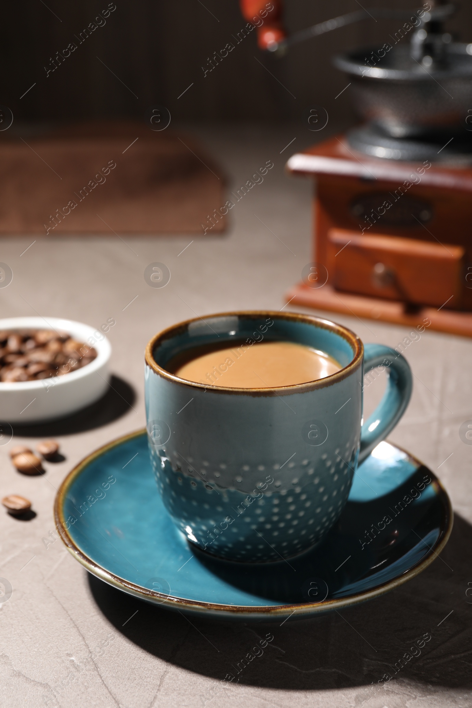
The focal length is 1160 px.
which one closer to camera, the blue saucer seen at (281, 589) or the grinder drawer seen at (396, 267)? blue saucer
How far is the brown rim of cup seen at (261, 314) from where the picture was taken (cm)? 45.5
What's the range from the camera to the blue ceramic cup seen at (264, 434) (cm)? 40.3
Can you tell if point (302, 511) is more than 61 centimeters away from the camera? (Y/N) N
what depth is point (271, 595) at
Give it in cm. 41.2
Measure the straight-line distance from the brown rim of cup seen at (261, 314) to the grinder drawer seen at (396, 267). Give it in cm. 29.8
